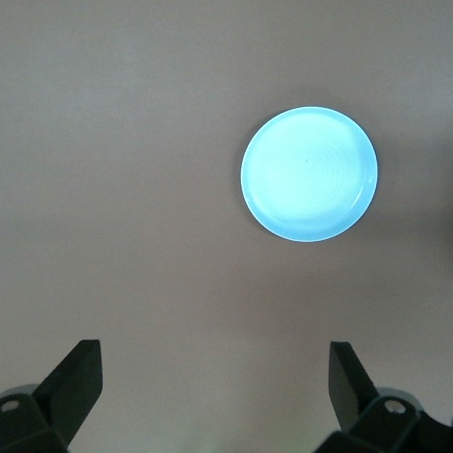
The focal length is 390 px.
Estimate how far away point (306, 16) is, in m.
0.495
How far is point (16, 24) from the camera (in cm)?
51.2
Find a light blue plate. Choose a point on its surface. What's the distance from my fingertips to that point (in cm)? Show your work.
Where the fingertips would meet: pixel (214, 363), depth ~ 16.4 cm
Light blue plate: pixel (310, 167), depth ~ 53.9 cm
Ahead = object depth - fingertip depth = 53.9 - 16.4 = 37.5 cm
Right of the fingertips ~ 10.9 cm
Down from the fingertips ~ -13.1 cm
Distance = sqrt(ahead**2 + right**2 + down**2) = sqrt(37.5**2 + 10.9**2 + (-13.1)**2) = 41.2 cm
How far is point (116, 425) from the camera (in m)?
0.663
